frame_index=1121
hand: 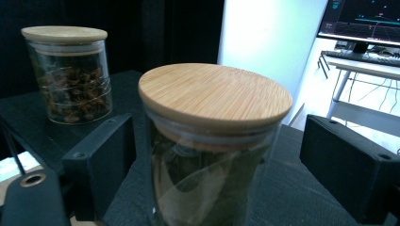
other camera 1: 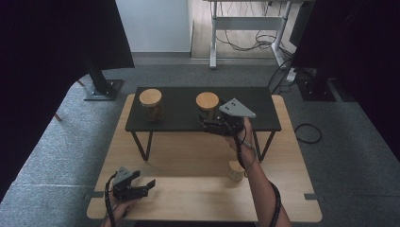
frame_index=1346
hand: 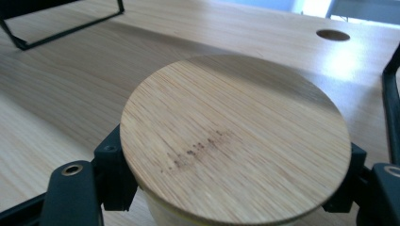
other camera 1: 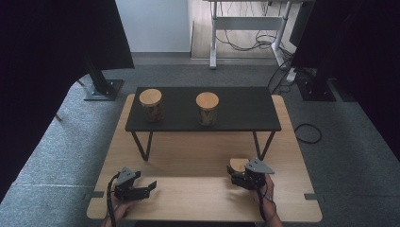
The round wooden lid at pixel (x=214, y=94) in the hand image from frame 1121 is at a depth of 8.4 cm.
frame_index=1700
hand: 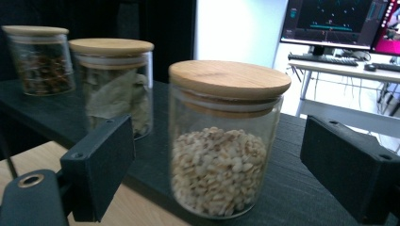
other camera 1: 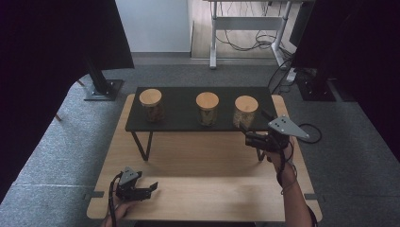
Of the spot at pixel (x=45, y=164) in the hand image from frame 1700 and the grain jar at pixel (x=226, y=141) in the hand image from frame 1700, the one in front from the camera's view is the grain jar at pixel (x=226, y=141) in the hand image from frame 1700.
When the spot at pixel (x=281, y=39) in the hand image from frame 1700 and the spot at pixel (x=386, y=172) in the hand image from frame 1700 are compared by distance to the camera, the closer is the spot at pixel (x=386, y=172) in the hand image from frame 1700.
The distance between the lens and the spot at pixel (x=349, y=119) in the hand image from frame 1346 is 19.0 cm.
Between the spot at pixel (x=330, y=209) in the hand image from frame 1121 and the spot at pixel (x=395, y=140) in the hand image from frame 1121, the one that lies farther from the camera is the spot at pixel (x=395, y=140) in the hand image from frame 1121.
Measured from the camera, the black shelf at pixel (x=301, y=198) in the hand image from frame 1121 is 14.8 cm away.
